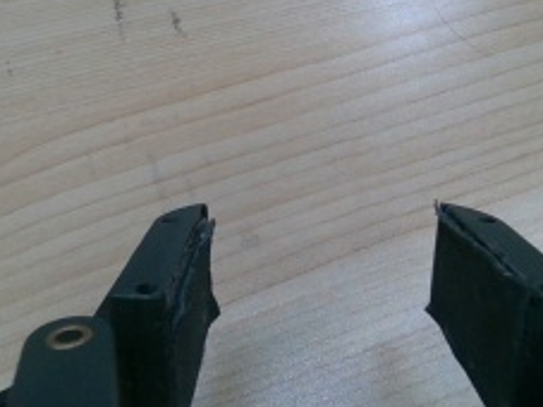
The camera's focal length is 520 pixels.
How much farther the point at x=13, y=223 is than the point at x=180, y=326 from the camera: 8 cm.
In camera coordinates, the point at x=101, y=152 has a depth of 17 cm.
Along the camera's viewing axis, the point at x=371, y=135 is 17 cm out.
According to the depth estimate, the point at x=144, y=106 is 18 cm from the camera.
